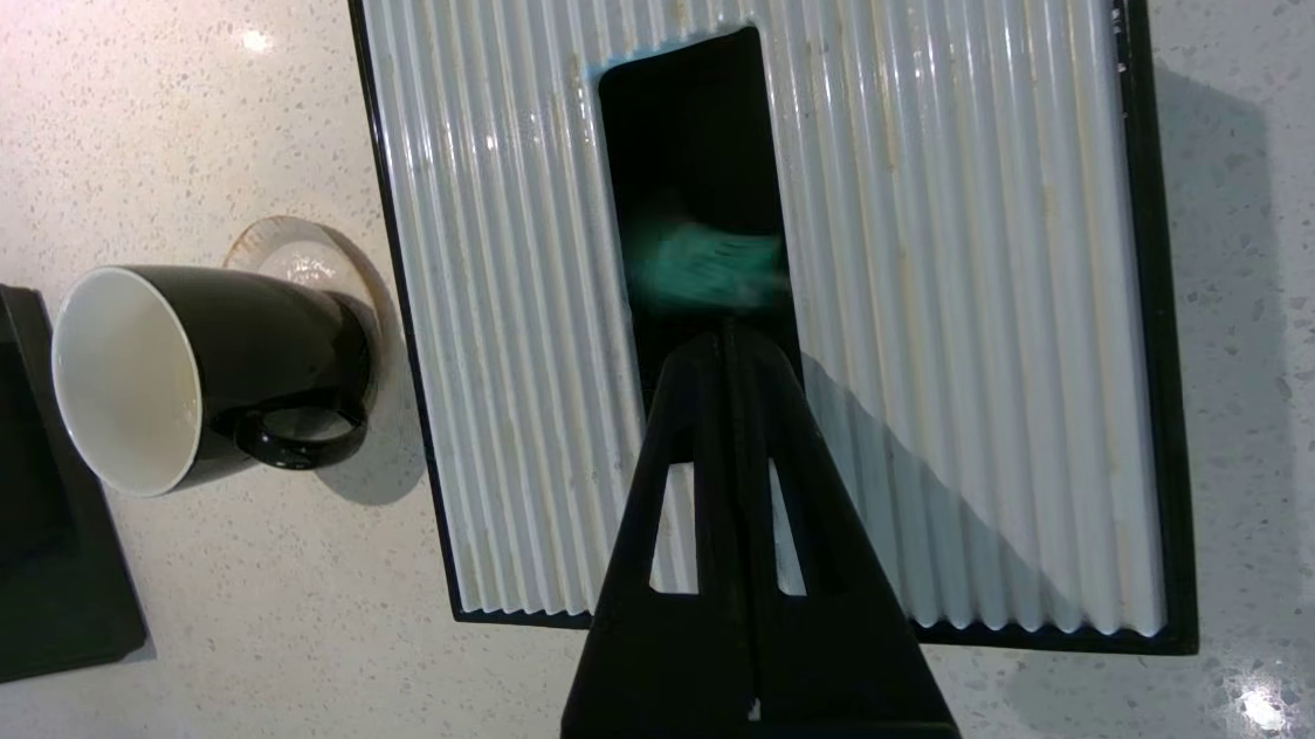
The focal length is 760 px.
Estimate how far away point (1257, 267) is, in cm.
21.7
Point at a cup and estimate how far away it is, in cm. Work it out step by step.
Pixel: (208, 359)
Edge pixels: (211, 269), (211, 478)
Span in the image = 478 - 269 = 209 px
Physical span ≈ 8.1 cm
Distance from the camera = focal length * physical span / span in the image = 760 * 8.1 / 209 = 29.5 cm
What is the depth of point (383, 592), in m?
0.385
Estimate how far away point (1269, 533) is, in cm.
22.4
